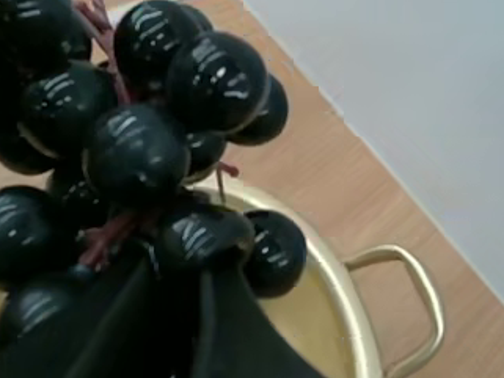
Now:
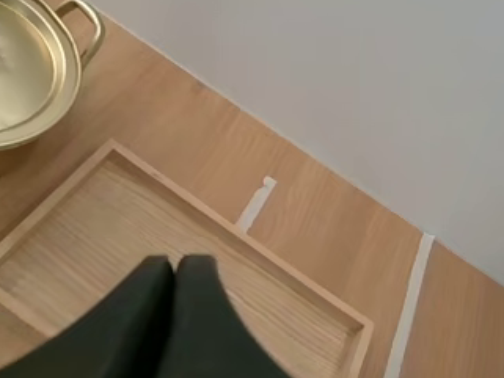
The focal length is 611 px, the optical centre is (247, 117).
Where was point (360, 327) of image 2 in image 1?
out of view
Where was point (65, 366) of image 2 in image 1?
on the gripper
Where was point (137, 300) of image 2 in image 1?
on the gripper
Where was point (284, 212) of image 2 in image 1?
out of view
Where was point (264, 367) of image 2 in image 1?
on the gripper
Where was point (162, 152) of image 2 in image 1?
out of view
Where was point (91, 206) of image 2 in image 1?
out of view
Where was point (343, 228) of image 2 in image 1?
out of view
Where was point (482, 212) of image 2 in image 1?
out of view
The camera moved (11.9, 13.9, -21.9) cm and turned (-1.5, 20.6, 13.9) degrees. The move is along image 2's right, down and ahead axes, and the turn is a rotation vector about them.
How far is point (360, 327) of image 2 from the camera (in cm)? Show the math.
Same point in image 1: out of view, so can't triangulate
Depth by eye ≈ 47.8 cm
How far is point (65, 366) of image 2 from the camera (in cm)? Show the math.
Same point in image 1: it moves with the camera, so can't triangulate
Depth by eye ≈ 7.0 cm
